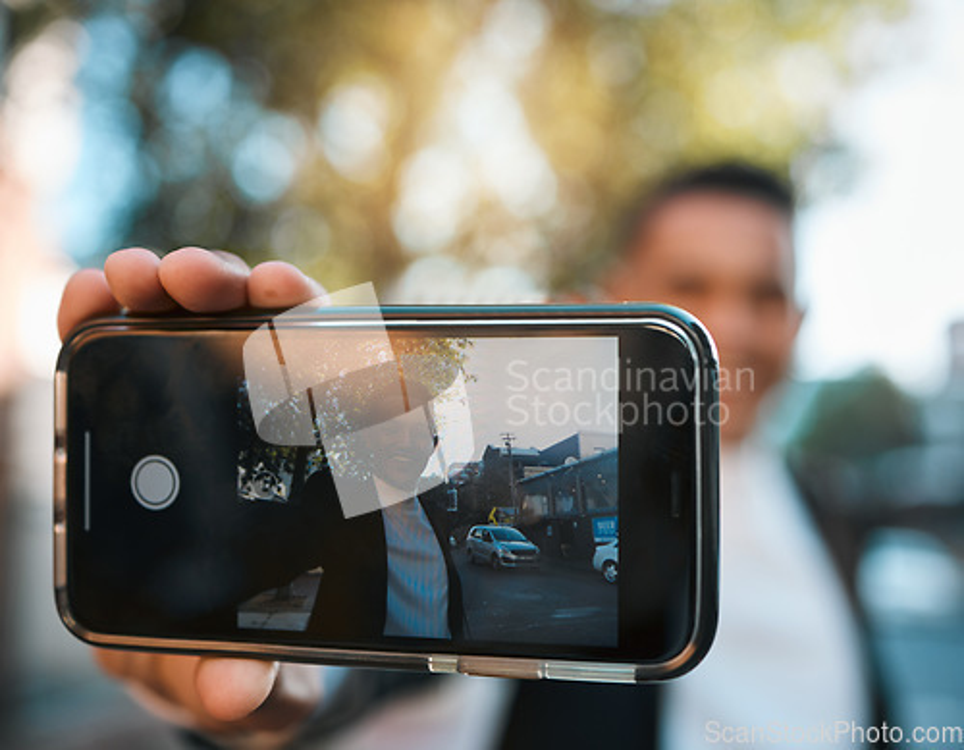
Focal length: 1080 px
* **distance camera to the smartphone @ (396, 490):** 23.3 centimetres
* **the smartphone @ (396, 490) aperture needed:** 7.7 centimetres
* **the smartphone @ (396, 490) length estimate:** 14.3 centimetres
